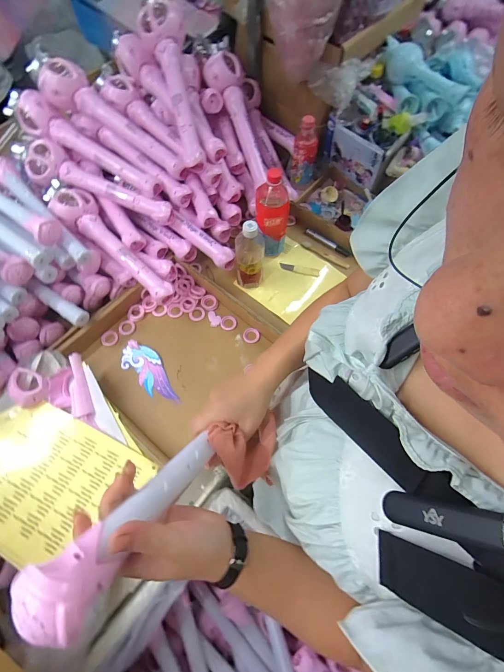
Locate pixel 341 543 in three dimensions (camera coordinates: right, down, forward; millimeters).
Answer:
(70, 164, 249)

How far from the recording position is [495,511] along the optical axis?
0.519ft

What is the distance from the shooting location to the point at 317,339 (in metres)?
0.26

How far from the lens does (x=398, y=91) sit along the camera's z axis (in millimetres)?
779

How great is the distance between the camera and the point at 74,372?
62.3 centimetres

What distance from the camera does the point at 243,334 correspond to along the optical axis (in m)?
0.74

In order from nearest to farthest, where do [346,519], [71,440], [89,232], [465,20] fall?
[346,519] < [71,440] < [89,232] < [465,20]

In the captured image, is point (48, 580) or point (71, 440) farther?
point (71, 440)

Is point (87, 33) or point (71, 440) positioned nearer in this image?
point (71, 440)

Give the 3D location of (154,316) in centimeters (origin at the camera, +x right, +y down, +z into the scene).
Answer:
(-23.2, -4.7, 74.9)

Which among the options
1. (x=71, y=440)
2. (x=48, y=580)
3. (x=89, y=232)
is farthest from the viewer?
(x=89, y=232)

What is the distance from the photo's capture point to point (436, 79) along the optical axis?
2.507 ft

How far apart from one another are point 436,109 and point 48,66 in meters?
0.84

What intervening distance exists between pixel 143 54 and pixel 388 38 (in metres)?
0.61

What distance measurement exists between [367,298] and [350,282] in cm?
16.0

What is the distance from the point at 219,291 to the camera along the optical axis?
0.75 m

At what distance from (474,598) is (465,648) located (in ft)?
0.07

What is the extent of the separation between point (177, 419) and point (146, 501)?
0.38 m

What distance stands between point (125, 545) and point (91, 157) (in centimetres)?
78.8

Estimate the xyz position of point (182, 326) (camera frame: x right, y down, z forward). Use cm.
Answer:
(-16.4, -2.2, 74.6)

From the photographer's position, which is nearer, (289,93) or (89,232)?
(89,232)

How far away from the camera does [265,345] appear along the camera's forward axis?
2.392ft

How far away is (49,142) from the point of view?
678mm
